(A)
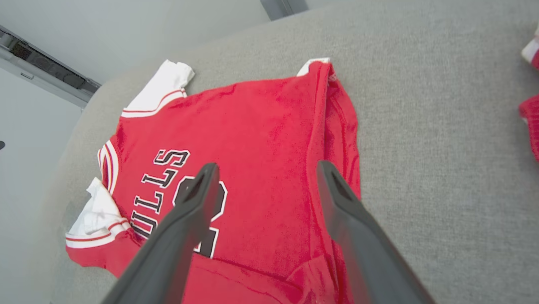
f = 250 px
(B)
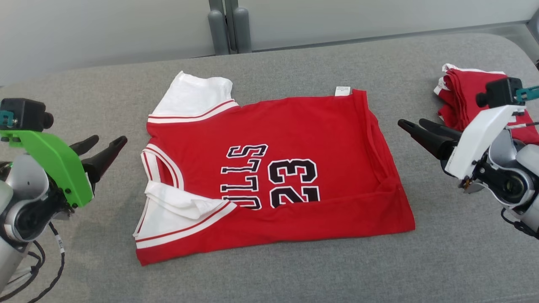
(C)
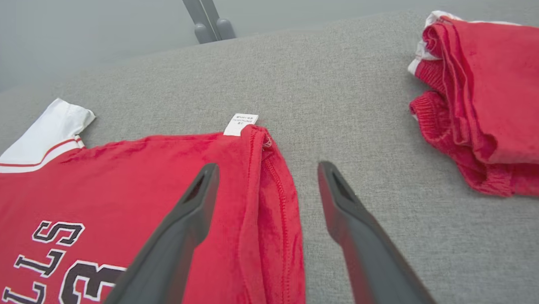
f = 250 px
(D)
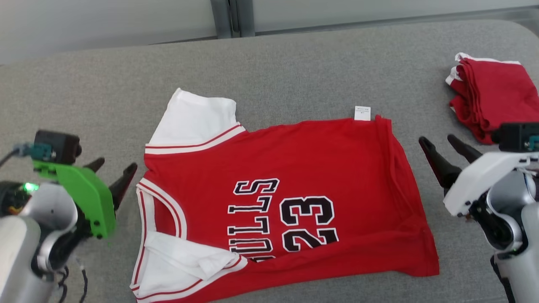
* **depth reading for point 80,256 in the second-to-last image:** 22 cm
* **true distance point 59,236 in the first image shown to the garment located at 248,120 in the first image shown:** 45 cm
